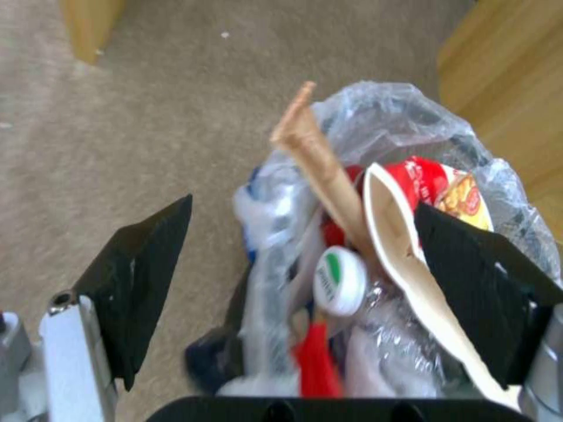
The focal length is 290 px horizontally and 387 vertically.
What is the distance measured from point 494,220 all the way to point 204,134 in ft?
1.194

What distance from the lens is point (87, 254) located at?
336 millimetres

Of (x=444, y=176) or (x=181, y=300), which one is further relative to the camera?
(x=181, y=300)

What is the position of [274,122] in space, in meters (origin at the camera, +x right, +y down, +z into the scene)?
(-0.011, -0.114, 0.482)

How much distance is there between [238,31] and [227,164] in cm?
20.3

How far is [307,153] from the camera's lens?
142 mm

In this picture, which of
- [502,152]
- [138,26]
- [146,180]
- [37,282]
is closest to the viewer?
[37,282]

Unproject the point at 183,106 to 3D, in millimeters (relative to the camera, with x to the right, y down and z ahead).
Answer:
(-148, -121, 432)

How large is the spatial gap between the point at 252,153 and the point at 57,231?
0.263 m

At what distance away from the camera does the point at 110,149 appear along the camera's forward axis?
37.9 centimetres

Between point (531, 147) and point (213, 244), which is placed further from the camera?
point (531, 147)

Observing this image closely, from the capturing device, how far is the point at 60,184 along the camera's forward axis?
13.65 inches

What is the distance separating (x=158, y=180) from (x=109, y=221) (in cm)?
7.1

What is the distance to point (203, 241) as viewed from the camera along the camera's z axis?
1.274 ft

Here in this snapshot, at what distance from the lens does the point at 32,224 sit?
0.326 metres

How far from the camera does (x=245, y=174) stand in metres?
0.438

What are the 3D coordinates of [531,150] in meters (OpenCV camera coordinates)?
(0.402, -0.075, 0.455)

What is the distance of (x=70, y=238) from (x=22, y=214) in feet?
0.177

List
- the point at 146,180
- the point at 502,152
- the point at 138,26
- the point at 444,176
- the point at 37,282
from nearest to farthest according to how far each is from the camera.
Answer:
the point at 444,176 < the point at 37,282 < the point at 146,180 < the point at 138,26 < the point at 502,152

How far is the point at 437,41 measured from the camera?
72.1 cm

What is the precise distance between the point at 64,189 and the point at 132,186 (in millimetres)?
75

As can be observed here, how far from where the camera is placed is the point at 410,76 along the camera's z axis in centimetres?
64.6

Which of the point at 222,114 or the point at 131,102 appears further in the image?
the point at 222,114
